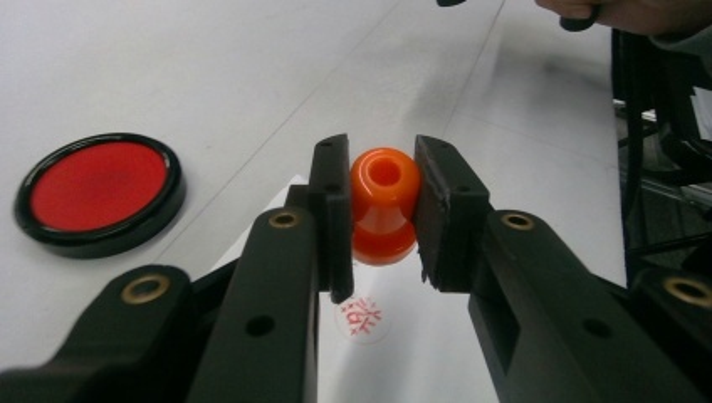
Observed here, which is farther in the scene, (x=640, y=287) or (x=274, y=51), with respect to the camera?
(x=274, y=51)

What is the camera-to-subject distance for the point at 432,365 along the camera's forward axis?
14.1 centimetres

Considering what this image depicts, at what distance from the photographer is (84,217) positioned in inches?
6.12

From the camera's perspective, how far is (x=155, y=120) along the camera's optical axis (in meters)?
0.216

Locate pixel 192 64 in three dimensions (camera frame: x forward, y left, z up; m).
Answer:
(0.257, 0.116, 0.097)

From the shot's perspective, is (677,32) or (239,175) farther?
(677,32)

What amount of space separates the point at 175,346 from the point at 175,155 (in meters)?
0.152

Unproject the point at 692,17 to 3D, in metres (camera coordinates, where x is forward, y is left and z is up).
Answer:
(0.227, -0.210, 0.115)

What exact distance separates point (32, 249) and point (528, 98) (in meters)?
0.305

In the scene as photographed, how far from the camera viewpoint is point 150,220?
0.159 m

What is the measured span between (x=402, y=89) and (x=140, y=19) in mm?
219

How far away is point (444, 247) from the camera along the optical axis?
0.081 m

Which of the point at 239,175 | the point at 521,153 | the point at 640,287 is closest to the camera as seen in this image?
the point at 640,287

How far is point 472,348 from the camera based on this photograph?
0.146 m

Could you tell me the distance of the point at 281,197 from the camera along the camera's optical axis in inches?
7.36

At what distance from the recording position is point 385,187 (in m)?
0.089

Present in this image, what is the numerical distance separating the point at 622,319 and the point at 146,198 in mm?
175

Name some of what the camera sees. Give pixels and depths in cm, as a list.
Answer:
- stamp (383, 205): 9.1 cm
- paper (370, 361): 14.0 cm
